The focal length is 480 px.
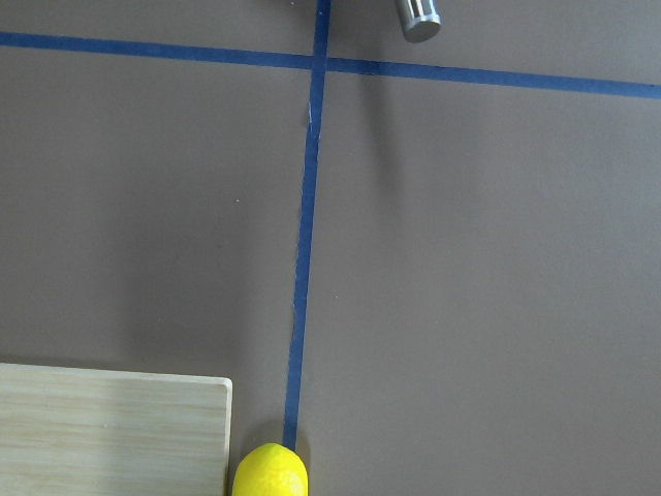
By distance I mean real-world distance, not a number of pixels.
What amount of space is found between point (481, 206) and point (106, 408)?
311 millimetres

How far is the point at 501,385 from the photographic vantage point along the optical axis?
360mm

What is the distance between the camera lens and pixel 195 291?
0.355 m

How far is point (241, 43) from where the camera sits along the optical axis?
352mm

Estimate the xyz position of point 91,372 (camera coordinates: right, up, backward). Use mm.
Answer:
(-173, -91, -344)

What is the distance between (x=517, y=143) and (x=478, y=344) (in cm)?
15.4

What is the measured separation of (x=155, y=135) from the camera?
0.352 metres

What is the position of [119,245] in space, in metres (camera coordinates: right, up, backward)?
(-0.157, 0.001, -0.354)

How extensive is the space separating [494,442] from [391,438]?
7.8 cm

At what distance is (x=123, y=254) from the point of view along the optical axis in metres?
0.354

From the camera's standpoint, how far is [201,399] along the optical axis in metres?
0.345

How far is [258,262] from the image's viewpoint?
355mm

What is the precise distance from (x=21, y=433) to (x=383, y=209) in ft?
1.010

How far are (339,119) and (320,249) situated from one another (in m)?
0.098

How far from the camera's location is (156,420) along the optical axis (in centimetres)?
34.3

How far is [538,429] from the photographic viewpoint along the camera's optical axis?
361mm

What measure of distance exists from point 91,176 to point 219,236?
0.104m

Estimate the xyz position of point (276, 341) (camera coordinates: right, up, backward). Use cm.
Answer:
(-4.1, -7.1, -35.7)
